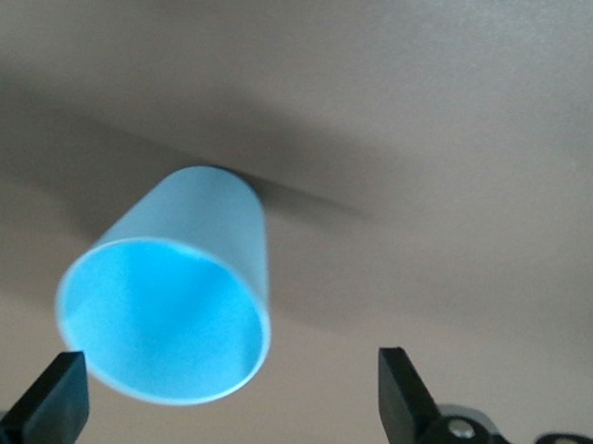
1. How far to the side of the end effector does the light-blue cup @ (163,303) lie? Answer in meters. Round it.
0.04 to the left
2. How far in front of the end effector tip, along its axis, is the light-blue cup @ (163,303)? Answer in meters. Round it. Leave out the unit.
0.07
